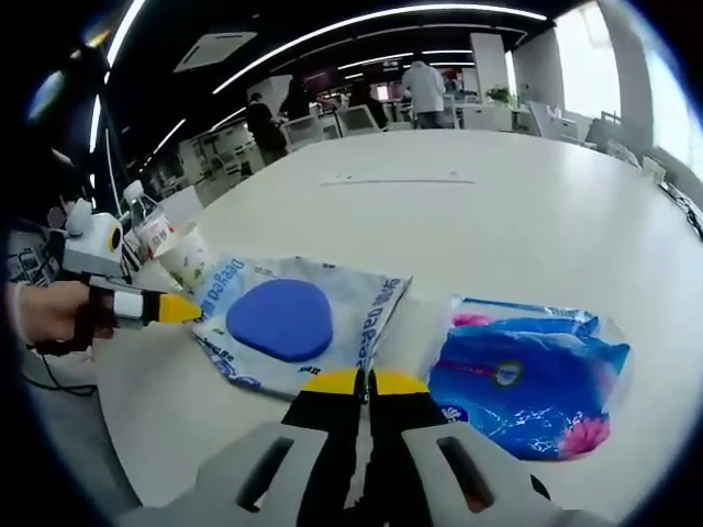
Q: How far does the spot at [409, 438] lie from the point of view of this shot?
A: Its depth is about 5.3 centimeters.
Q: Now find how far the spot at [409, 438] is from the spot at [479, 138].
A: Best guess: 78.1 centimeters.
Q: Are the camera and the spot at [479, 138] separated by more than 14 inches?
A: yes
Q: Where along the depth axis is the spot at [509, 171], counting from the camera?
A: About 34.7 centimeters from the camera.
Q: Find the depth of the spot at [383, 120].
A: Depth: 219.4 centimeters.
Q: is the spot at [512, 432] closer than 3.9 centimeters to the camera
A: no
